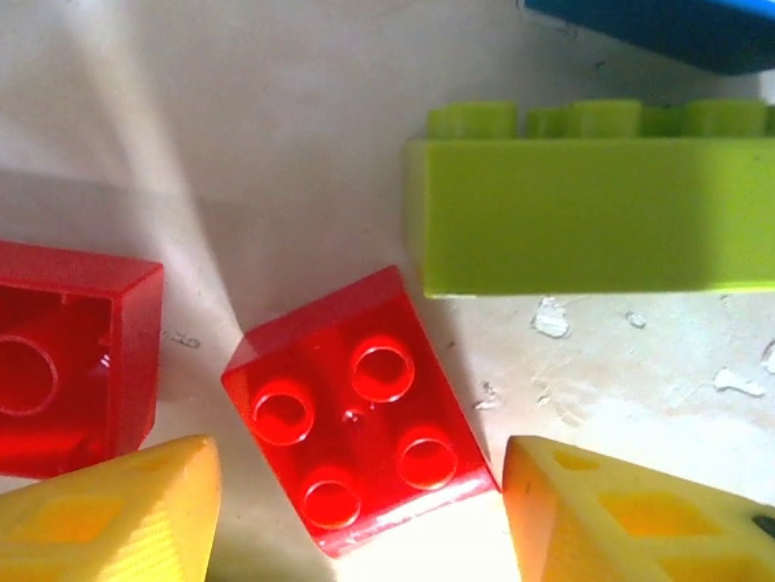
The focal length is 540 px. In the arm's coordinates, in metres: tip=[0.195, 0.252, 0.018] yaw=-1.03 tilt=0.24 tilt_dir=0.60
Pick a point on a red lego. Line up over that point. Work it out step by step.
Red lego: at (340, 390)
Where the gripper would land: (363, 462)
Offset right in the image ≈ -0.004 m
Offset up in the image ≈ 0.016 m
Image right, in the arm's axes = (cos(yaw), sin(yaw)) = (cos(-1.03), sin(-1.03)) = (0.515, -0.857)
Image up, in the arm's axes = (-sin(yaw), cos(yaw)) = (0.857, 0.515)
Move = offset right * image right + offset up * image up = -0.004 * (0.515, -0.857) + 0.016 * (0.857, 0.515) = (0.012, 0.012) m
New position = tip + move = (0.195, 0.252) + (0.012, 0.012) = (0.207, 0.264) m
Distance to move = sqrt(0.012^2 + 0.012^2) = 0.017 m
Lined up already (within 0.02 m)? 0.017 < 0.02, so yes
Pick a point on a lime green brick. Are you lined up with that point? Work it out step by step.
Lime green brick: at (623, 195)
Where the gripper would land: (363, 462)
Offset right in the image ≈ 0.031 m
Offset up in the image ≈ 0.048 m
Image right, in the arm's axes = (cos(yaw), sin(yaw)) = (cos(-1.03), sin(-1.03)) = (0.515, -0.857)
Image up, in the arm's axes = (-sin(yaw), cos(yaw)) = (0.857, 0.515)
Move = offset right * image right + offset up * image up = 0.031 * (0.515, -0.857) + 0.048 * (0.857, 0.515) = (0.057, -0.002) m
New position = tip + move = (0.195, 0.252) + (0.057, -0.002) = (0.252, 0.250) m
Distance to move = sqrt(0.057^2 + (-0.002)^2) = 0.057 m
Lined up (within 0.02 m)? 0.057 >= 0.02, so no
